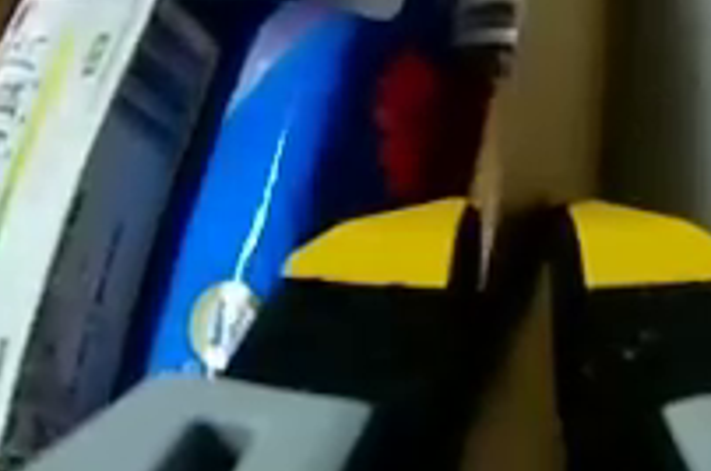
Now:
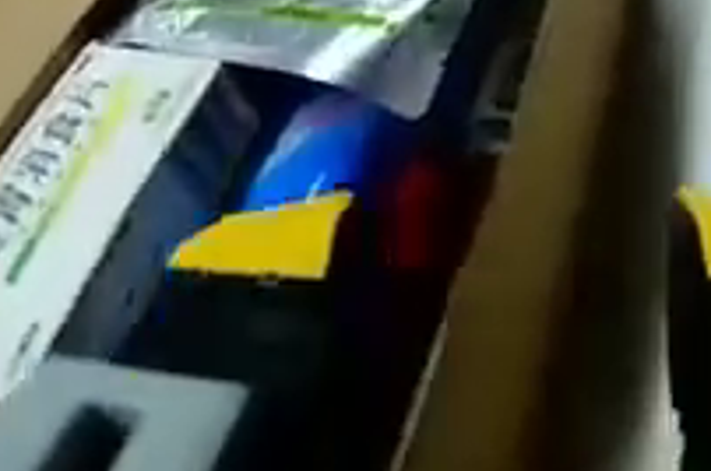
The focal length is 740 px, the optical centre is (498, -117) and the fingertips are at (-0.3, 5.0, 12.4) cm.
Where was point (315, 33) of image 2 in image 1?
out of view
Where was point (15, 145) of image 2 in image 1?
out of view
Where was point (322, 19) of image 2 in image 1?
out of view
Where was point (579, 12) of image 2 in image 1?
out of view
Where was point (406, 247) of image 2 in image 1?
[400, 170]
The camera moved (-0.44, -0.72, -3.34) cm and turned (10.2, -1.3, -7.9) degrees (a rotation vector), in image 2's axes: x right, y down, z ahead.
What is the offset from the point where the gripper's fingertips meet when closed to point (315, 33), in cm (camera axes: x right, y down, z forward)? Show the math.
Match in image 1: out of view, so can't triangulate
Depth by eye ≈ 19.6 cm
Right of the camera ≈ -5.1 cm
Down from the camera ≈ 4.1 cm
From the fingertips = (right, down, depth) − fingertips = (-5.1, 4.1, 19.6) − (-0.3, 5.0, 12.4) = (-4.8, -0.9, 7.2) cm
Between the fingers? no
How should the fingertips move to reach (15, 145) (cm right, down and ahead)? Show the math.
Match in image 1: out of view, so can't triangulate
Depth by eye ≈ 17.4 cm
Right of the camera ≈ -14.3 cm
Down from the camera ≈ 7.8 cm
From the fingertips = (right, down, depth) − fingertips = (-14.3, 7.8, 17.4) − (-0.3, 5.0, 12.4) = (-14.0, 2.8, 5.0) cm
Between the fingers? no
